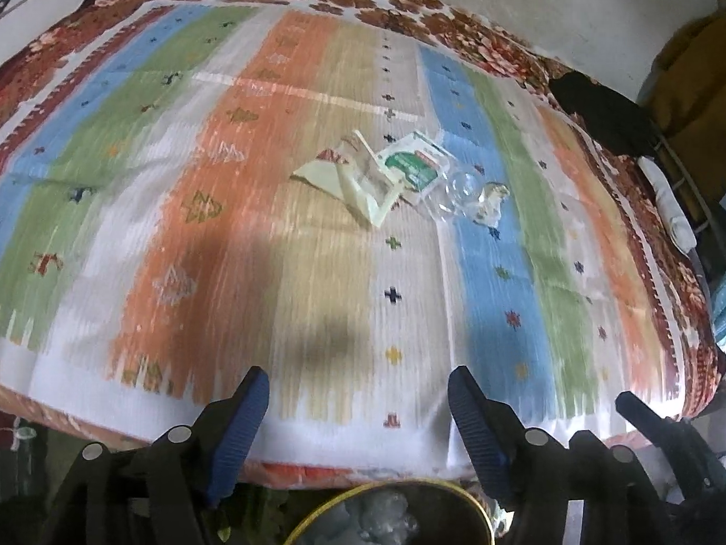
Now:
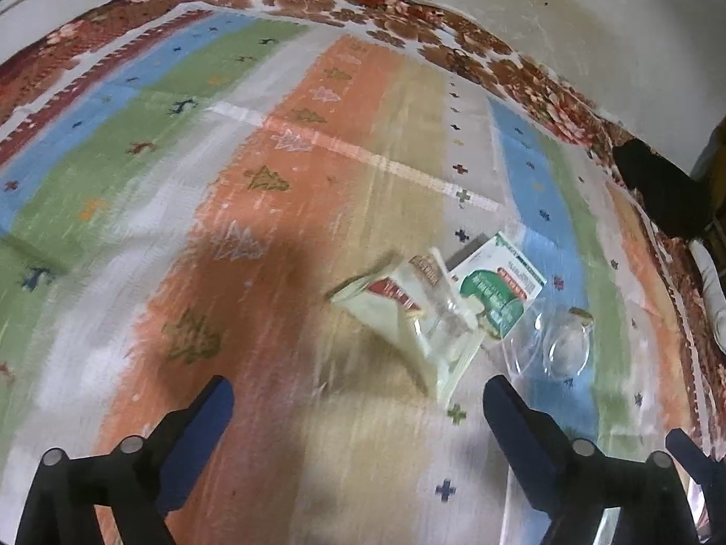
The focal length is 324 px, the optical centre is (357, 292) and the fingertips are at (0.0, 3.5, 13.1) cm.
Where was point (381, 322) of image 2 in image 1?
[328, 183]
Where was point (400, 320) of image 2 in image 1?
[339, 176]
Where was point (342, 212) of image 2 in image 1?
[297, 128]
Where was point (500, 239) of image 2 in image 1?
[417, 135]
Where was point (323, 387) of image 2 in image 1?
[293, 227]
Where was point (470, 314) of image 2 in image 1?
[392, 175]
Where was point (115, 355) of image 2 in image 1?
[147, 226]
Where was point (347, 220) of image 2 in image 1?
[301, 132]
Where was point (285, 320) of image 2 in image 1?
[263, 191]
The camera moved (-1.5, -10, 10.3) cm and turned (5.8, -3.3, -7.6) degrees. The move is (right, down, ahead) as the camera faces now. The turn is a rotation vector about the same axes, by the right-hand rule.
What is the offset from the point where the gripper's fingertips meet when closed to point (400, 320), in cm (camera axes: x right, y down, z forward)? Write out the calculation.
Match in image 1: (339, 176)
Lens distortion: too large to triangulate
Depth: about 19.9 cm
Right of the camera = (x - centre x) * depth / focal length = (400 - 357) * 19.9 / 324 = 2.6 cm
Down from the camera = (y - centre y) * depth / focal length = (320 - 292) * 19.9 / 324 = 1.7 cm
Offset = (right, down, depth) - fingertips = (2.6, 1.7, 19.9) - (0.0, 3.5, 13.1) = (2.6, -1.8, 6.8) cm
Between the fingers? no
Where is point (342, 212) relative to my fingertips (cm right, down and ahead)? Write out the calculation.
Match in image 1: (297, 128)
Lens distortion: too large to triangulate
Depth: about 27.7 cm
Right of the camera: about -1.4 cm
Down from the camera: about -7.0 cm
Offset = (right, down, depth) - fingertips = (-1.4, -7.0, 27.7) - (0.0, 3.5, 13.1) = (-1.4, -10.5, 14.6) cm
Between the fingers? no
